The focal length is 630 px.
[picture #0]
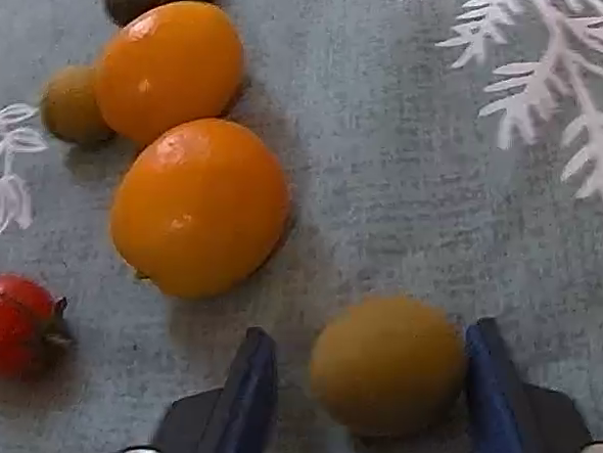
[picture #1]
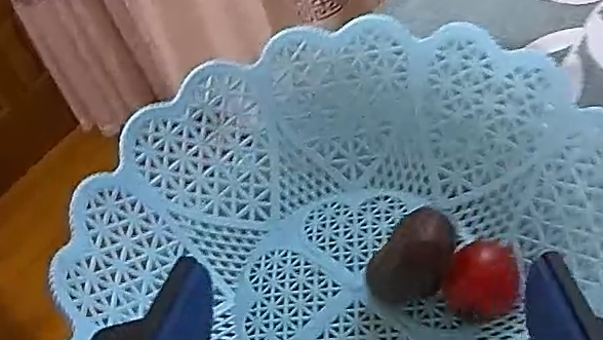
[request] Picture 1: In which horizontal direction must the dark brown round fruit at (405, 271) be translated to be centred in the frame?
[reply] Left
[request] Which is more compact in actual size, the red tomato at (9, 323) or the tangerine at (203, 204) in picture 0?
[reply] The red tomato
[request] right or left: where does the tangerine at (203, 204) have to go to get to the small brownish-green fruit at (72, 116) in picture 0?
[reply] Left
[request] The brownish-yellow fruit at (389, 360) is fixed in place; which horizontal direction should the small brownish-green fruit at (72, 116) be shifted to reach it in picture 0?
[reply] Right
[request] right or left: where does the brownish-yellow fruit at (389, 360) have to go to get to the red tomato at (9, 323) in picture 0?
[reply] Left
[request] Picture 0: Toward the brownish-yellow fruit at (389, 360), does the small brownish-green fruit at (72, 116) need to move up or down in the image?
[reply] Down
